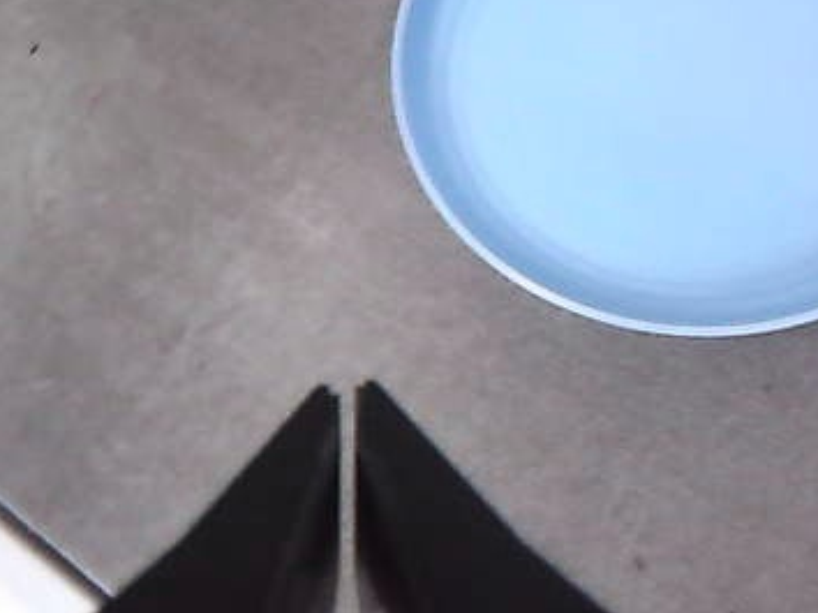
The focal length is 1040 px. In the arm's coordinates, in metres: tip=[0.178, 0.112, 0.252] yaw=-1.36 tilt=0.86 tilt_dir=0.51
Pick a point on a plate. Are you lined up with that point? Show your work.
Plate: pixel (715, 58)
Where the gripper would land if it went straight down: (580, 573)
Offset right in the image: about 0.062 m
Offset up in the image: about 0.167 m
Image right, in the arm's axes = (cos(yaw), sin(yaw)) = (cos(-1.36), sin(-1.36)) = (0.209, -0.978)
Image up, in the arm's axes = (-sin(yaw), cos(yaw)) = (0.978, 0.209)
Move = offset right * image right + offset up * image up = 0.062 * (0.209, -0.978) + 0.167 * (0.978, 0.209) = (0.176, -0.026) m
Target = tip + move = (0.178, 0.112) + (0.176, -0.026) = (0.354, 0.086) m
Distance to move = sqrt(0.176^2 + (-0.026)^2) = 0.178 m
Lined up (within 0.02 m)? 0.178 >= 0.02, so no
